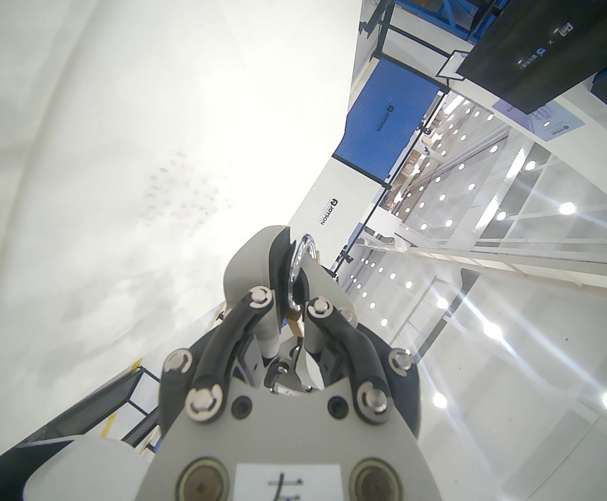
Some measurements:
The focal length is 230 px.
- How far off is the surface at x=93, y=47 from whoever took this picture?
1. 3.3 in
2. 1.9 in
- 1
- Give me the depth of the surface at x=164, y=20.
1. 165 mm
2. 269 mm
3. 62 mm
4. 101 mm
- 4
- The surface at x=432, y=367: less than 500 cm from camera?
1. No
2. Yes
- 1
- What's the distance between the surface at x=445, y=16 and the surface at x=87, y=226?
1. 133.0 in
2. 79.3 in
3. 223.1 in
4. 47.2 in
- 1
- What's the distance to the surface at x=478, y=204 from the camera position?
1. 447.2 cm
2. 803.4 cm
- 2
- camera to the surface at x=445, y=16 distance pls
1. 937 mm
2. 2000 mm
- 2
